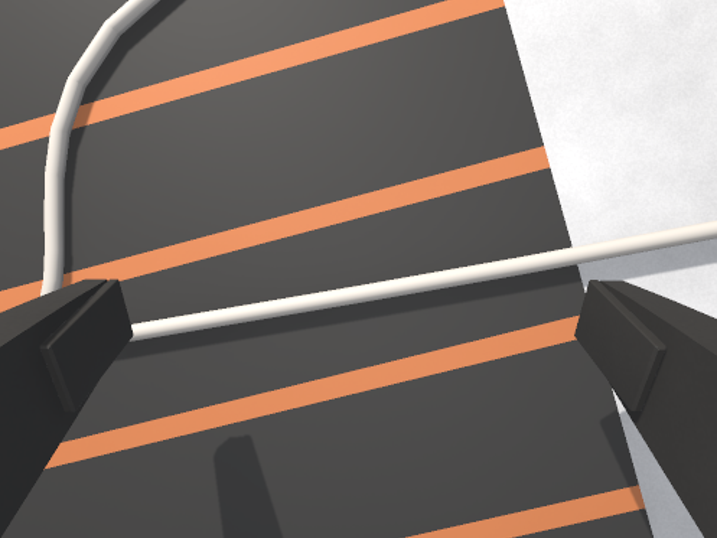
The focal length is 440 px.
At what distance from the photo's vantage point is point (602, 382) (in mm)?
128

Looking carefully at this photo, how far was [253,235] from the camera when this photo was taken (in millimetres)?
136

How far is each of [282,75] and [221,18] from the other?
1.06 inches

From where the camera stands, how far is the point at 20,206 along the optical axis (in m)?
0.141

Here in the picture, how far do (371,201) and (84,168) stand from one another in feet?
0.299

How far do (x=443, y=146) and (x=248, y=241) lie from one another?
0.066m

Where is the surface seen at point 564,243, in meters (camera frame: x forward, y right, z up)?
(0.130, 0.060, 0.008)

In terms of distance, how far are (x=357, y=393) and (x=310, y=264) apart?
4.1cm

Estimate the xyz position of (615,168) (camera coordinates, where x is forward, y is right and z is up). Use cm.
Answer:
(13.1, 7.6, 3.0)

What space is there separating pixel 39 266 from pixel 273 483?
0.100 m

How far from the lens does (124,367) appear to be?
0.137 m

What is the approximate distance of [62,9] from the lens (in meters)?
0.142

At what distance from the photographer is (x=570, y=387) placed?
12.8 cm

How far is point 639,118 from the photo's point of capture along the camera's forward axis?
13.1 cm

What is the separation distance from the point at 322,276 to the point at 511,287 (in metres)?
0.056

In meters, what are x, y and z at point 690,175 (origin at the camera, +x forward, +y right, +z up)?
(0.129, 0.097, 0.027)

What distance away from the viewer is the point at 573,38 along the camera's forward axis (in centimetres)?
13.3

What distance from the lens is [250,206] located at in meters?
0.136
